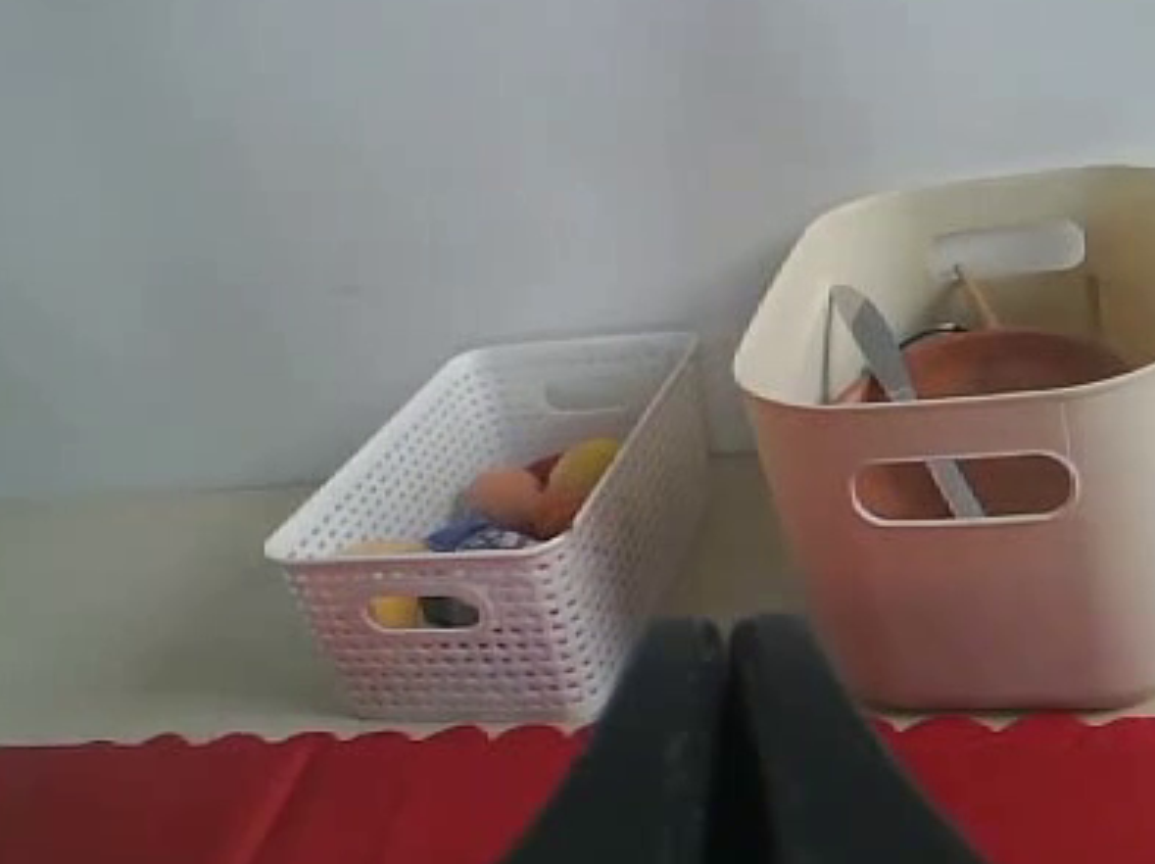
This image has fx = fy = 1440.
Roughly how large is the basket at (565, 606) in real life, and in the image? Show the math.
True size ≈ 19.9 cm
Opposite edges: (280, 528), (695, 528)
Size in the image = 695 - 280 = 415 px
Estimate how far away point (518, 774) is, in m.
0.59
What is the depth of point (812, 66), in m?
0.71
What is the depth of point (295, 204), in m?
0.83
